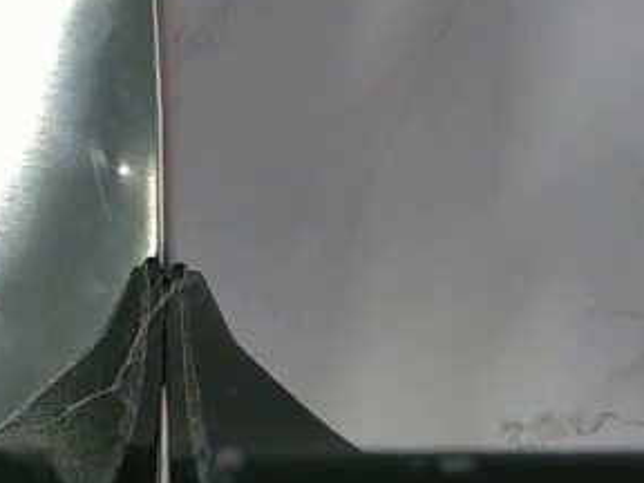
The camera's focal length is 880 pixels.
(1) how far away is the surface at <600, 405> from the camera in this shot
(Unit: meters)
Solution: 0.198 m
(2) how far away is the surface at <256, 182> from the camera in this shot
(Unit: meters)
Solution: 0.225 m
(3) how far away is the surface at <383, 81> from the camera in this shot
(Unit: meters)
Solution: 0.204 m
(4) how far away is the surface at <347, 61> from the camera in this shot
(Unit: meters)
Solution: 0.207 m
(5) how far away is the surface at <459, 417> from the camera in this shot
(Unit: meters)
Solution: 0.213 m
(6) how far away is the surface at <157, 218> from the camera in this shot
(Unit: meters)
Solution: 0.154 m
